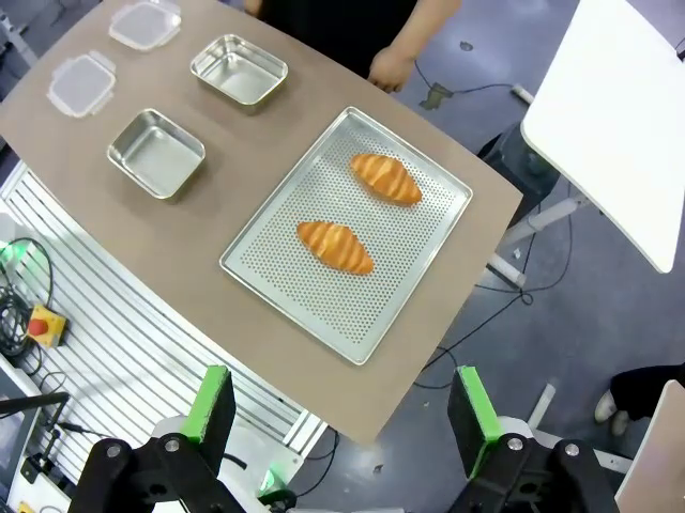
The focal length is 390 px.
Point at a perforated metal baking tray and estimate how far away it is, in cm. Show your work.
Pixel: (322, 305)
Edge pixels: (281, 182), (419, 281)
Size in pixels = √((419 − 281)² + (281 − 182)²) = 170 px
Real size ≈ 31.0 cm
Depth = focal length × real size ÷ size in pixels = 390 × 31.0 ÷ 170 = 71.1 cm
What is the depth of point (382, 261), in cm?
69.3
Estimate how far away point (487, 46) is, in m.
1.96
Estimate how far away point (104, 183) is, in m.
0.66
